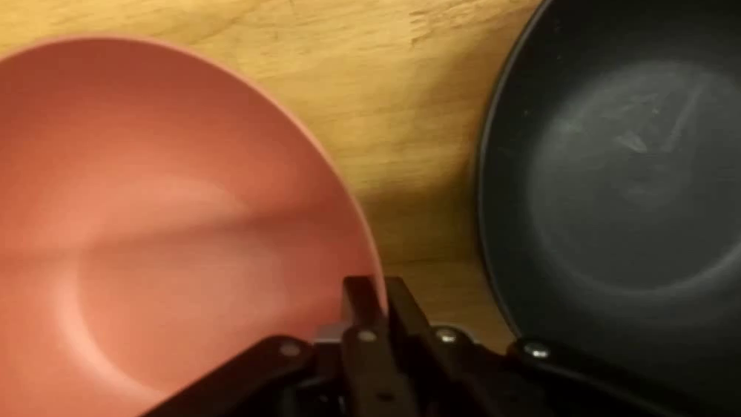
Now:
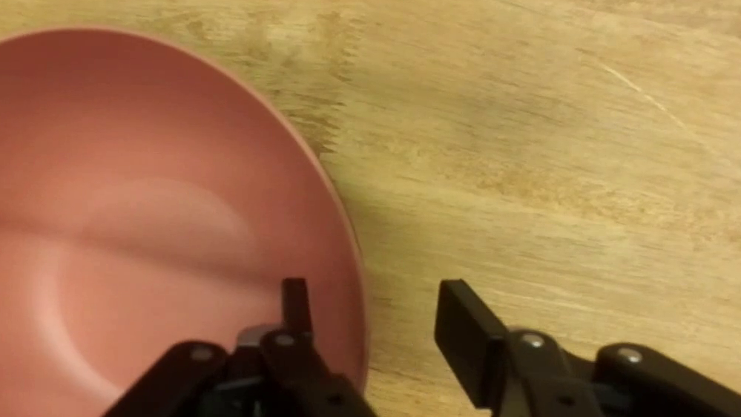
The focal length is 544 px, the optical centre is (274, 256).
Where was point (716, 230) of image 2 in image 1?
out of view
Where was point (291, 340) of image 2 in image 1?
on the gripper
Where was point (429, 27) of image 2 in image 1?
out of view
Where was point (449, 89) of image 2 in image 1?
out of view
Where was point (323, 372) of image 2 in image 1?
on the gripper
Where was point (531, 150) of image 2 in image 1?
out of view
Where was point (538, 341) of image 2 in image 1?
on the gripper
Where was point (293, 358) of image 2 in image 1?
on the gripper
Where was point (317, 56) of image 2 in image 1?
out of view
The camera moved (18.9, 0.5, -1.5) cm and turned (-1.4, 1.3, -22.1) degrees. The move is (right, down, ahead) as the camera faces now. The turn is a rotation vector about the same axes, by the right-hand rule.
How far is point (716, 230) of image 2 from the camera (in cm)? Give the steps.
Match in image 1: out of view, so can't triangulate
Estimated depth ≈ 21.2 cm
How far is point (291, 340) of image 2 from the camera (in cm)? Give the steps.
Match in image 1: it moves with the camera, so can't triangulate
Estimated depth ≈ 12.5 cm
